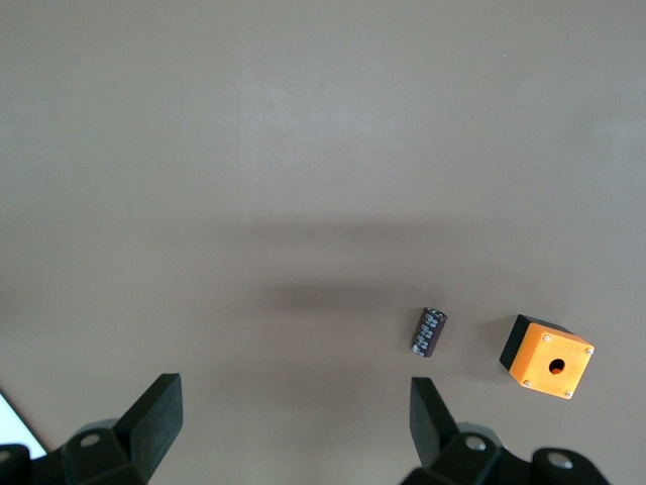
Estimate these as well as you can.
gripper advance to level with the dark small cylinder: 343 millimetres.
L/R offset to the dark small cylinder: 153 millimetres to the right.
